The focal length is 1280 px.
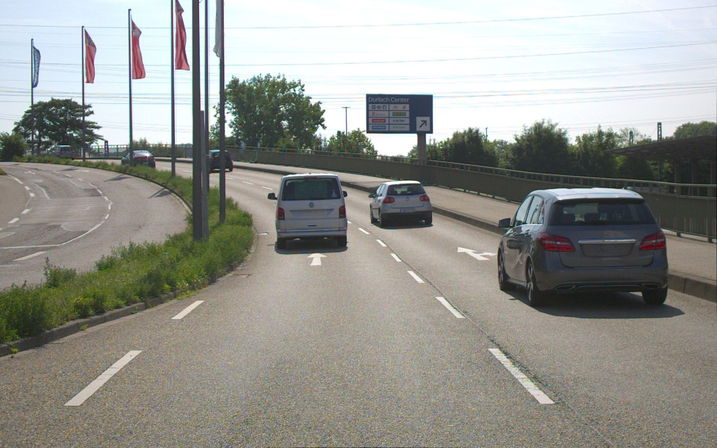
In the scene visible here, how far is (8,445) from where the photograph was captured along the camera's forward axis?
7463 millimetres

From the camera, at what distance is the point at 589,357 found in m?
11.1

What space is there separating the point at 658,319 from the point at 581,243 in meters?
1.78

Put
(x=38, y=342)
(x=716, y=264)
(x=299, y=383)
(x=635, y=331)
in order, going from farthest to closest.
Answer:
(x=716, y=264) → (x=635, y=331) → (x=38, y=342) → (x=299, y=383)

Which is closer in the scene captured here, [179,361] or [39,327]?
[179,361]

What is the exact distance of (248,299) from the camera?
16.5 meters

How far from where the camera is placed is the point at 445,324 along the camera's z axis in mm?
13487

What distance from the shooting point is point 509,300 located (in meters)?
16.3

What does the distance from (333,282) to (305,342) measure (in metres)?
7.17

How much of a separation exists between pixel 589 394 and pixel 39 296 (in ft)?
20.2

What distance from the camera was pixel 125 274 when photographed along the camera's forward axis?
17.7m

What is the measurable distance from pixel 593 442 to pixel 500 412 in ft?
3.51

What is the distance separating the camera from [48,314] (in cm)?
1292

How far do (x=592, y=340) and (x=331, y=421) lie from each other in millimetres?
4639

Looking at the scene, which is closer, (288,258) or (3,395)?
(3,395)

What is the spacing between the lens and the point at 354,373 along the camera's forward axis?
10233mm

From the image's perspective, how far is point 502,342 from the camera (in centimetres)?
1209

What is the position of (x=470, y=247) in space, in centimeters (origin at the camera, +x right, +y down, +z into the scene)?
(248, 60, 2772)

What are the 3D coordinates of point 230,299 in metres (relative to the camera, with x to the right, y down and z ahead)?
(-1.61, 1.02, 16.45)

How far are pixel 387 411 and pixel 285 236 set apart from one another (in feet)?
85.2

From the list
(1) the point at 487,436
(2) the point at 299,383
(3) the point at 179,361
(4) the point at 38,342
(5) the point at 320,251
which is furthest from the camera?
(5) the point at 320,251

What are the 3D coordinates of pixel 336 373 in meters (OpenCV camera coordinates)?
(-0.16, 1.23, 10.26)

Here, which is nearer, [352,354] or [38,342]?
[352,354]
